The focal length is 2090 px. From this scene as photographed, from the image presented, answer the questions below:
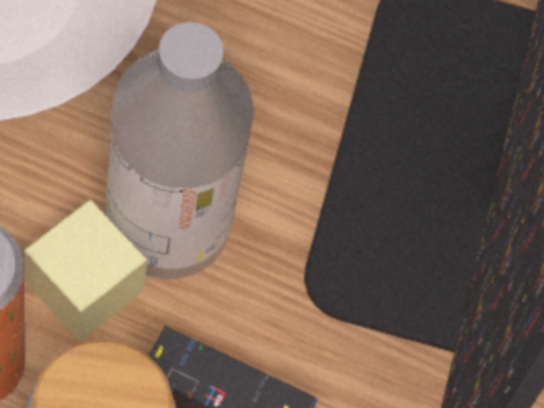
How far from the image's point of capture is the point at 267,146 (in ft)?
3.867

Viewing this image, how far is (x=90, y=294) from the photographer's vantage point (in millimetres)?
1081

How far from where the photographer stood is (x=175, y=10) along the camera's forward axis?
47.61 inches

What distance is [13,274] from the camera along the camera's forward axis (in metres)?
0.987

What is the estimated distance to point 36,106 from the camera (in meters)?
1.149

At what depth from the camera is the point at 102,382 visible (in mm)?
952
